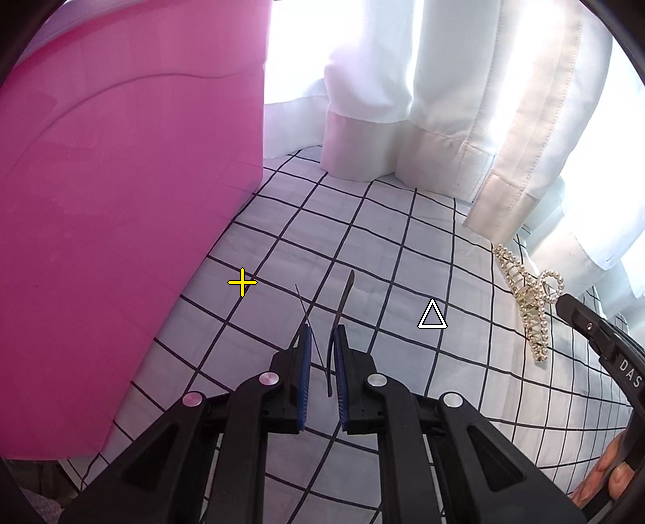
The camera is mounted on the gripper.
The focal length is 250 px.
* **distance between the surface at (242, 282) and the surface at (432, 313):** 142 mm
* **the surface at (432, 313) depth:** 172 mm
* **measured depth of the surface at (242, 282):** 174 mm
